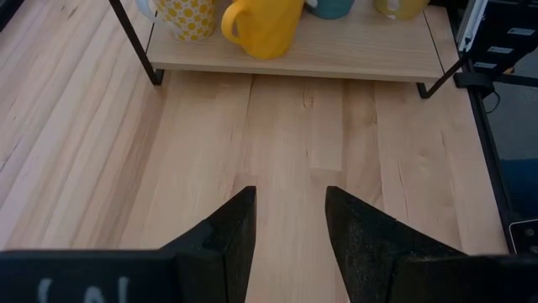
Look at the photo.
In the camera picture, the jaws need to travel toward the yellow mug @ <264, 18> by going up.
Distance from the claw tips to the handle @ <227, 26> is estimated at 0.24 m.
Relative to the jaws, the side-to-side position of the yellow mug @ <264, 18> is 0.02 m to the left.
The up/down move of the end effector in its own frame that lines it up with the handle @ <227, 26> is 0.08 m up.
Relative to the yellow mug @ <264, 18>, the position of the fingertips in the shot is lower.
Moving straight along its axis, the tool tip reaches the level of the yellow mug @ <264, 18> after 0.24 m.
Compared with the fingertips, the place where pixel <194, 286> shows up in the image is lower.
